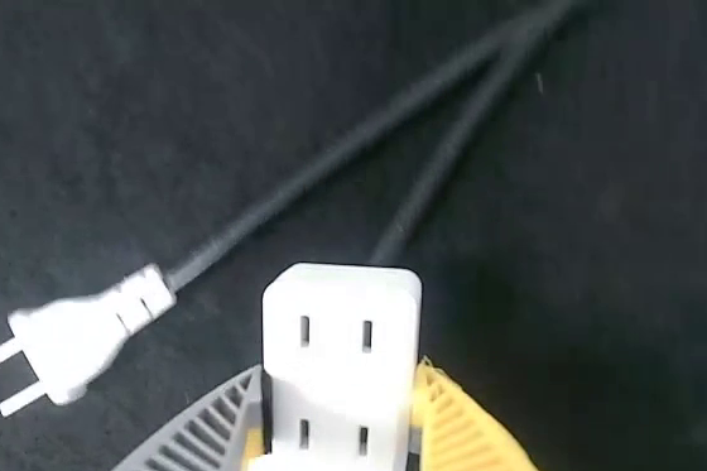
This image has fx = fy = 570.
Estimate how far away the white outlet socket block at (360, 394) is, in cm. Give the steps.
Actual span ≈ 2.9 cm
Endpoints: (271, 391), (410, 397)
Span in the image = sqrt((410 - 271)^2 + (397 - 391)^2) = 139 px
Depth = focal length * actual span / span in the image = 570 * 2.9 / 139 = 11.9 cm
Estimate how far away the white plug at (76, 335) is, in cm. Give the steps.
Actual span ≈ 2.3 cm
Endpoints: (64, 299), (92, 379)
Span in the image = sqrt((92 - 64)^2 + (379 - 299)^2) = 85 px
Depth = focal length * actual span / span in the image = 570 * 2.3 / 85 = 15.4 cm
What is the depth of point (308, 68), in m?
0.152
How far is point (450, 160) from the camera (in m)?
0.146
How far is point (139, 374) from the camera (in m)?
0.159
